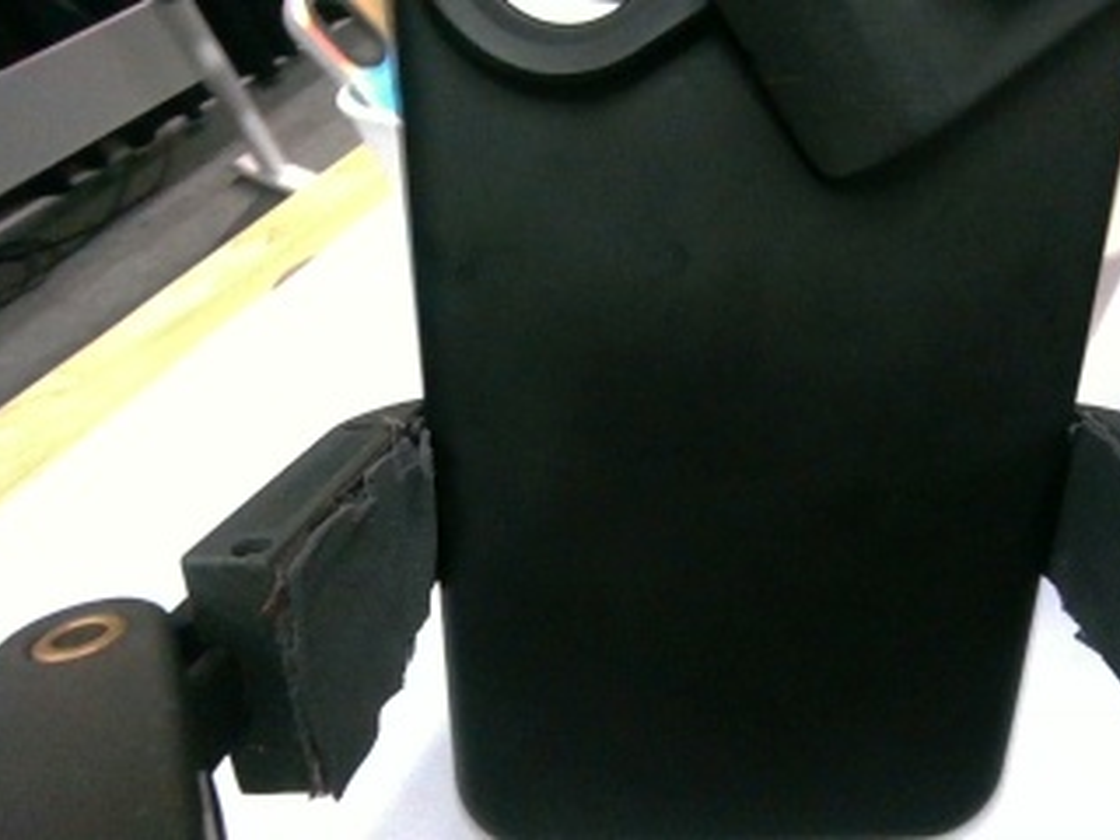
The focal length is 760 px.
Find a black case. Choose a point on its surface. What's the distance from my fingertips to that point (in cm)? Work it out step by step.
Where the fingertips would meet: pixel (740, 471), depth ≈ 11.4 cm
Black case: pixel (754, 292), depth ≈ 7.6 cm
Ahead = object depth - fingertip depth = 7.6 - 11.4 = -3.8 cm
Right of the fingertips ≈ -0.2 cm
Down from the fingertips ≈ -2.0 cm
Straight-line distance = √(ahead² + right² + down²) = √((-3.8)² + (-0.2)² + (-2.0)²) = 4.3 cm
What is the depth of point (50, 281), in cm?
155.7
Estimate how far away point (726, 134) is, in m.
0.070
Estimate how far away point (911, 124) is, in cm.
6.4
